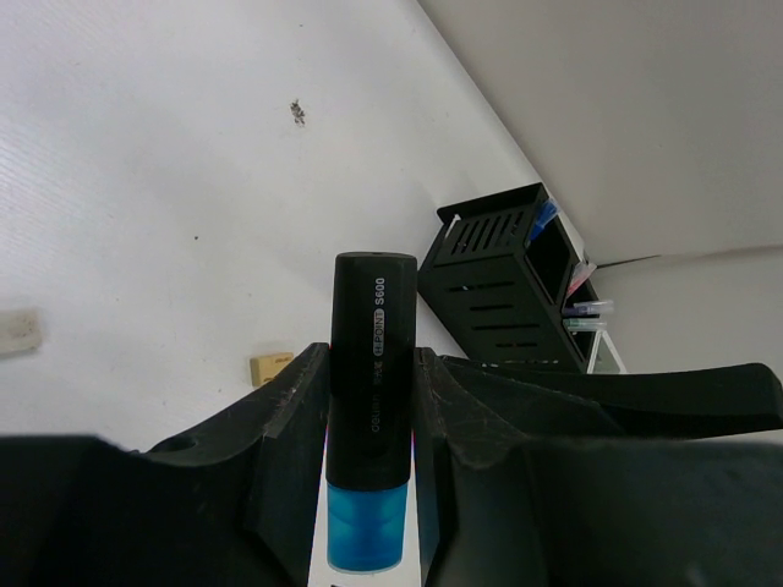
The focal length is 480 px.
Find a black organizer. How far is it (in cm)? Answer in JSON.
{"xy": [493, 284], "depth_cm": 45.6}
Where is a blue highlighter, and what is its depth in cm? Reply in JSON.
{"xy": [373, 311], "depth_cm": 13.4}
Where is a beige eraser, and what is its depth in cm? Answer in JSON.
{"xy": [267, 366], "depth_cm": 35.8}
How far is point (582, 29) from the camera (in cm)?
54.6
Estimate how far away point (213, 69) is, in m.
0.358
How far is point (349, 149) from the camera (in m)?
0.458
